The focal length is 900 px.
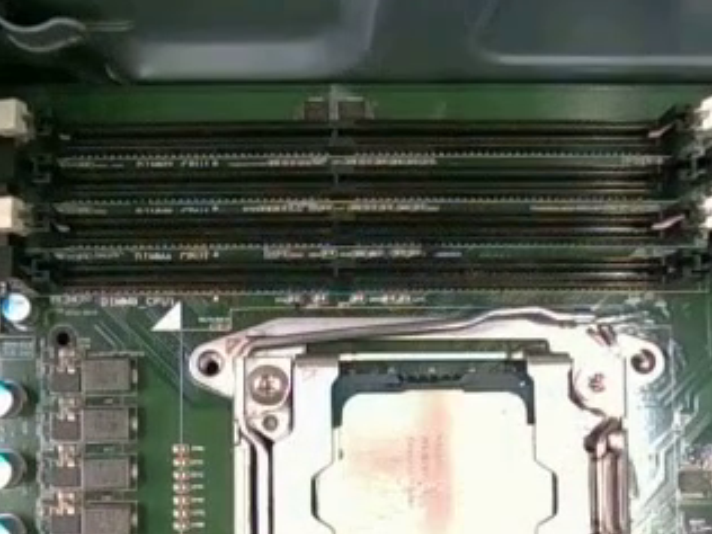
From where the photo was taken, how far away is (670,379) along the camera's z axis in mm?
200

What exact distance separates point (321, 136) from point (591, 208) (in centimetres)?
6.1

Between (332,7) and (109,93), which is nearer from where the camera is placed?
(332,7)

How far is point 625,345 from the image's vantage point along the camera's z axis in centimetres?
19.9

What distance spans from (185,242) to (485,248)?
0.214 ft

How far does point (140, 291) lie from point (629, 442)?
0.11 m

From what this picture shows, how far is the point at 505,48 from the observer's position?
0.648 feet

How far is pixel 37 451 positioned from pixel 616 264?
5.19 inches

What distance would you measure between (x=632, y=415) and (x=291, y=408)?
0.244 feet

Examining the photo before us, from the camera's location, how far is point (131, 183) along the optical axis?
0.20 metres

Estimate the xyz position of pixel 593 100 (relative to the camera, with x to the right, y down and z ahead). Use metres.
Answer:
(0.052, -0.036, 0.208)

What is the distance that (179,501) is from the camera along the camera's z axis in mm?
185

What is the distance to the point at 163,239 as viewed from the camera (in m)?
0.19

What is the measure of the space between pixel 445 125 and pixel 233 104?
47 mm

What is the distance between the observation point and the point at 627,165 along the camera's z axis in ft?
0.67

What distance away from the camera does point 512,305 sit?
0.649 ft

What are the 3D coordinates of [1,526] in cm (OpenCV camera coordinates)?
(-7.3, 5.3, 17.3)

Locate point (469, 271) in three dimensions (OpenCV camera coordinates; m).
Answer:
(0.024, 0.001, 0.198)

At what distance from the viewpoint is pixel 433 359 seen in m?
0.19
